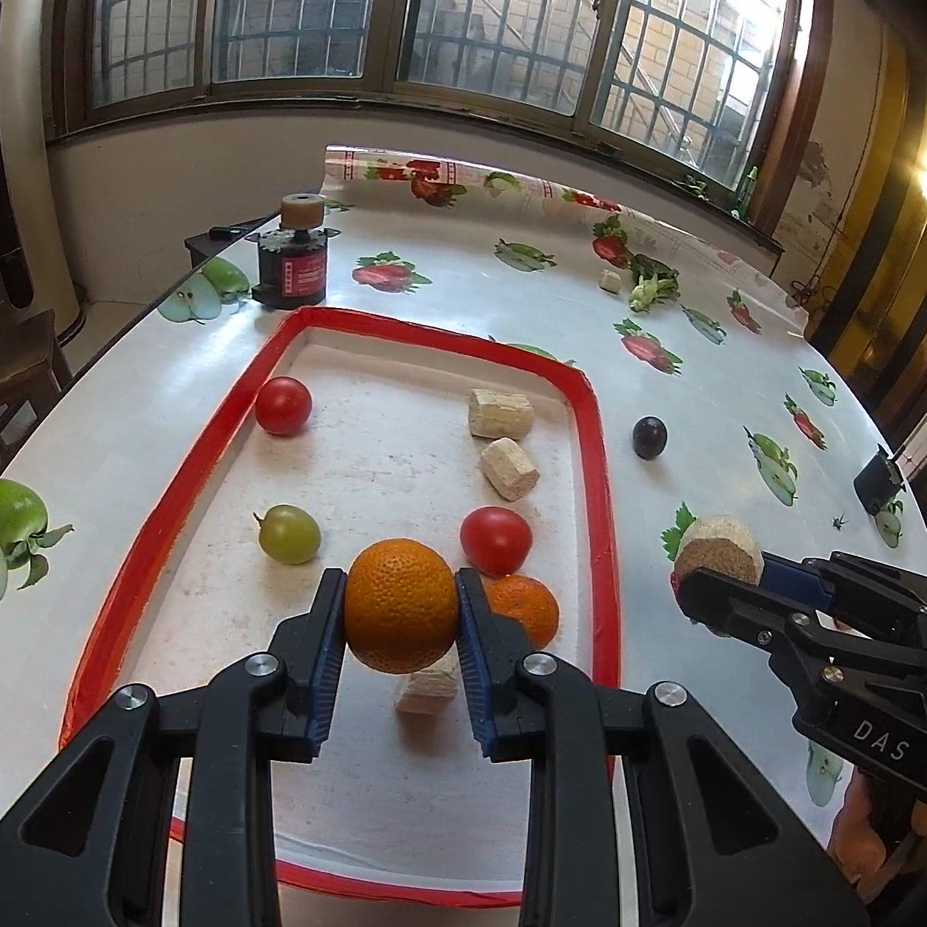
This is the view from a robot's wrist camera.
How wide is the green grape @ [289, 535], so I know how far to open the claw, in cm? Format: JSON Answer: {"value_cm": 2.8}
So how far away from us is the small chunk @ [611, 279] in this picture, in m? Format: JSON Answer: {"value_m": 0.447}
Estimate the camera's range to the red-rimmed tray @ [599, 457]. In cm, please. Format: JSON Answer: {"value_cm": 23.4}
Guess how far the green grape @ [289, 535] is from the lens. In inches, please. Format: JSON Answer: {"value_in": 7.3}
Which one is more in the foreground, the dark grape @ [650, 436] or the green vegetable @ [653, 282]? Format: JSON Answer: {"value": "dark grape"}
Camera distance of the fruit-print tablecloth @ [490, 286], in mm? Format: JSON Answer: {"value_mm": 407}
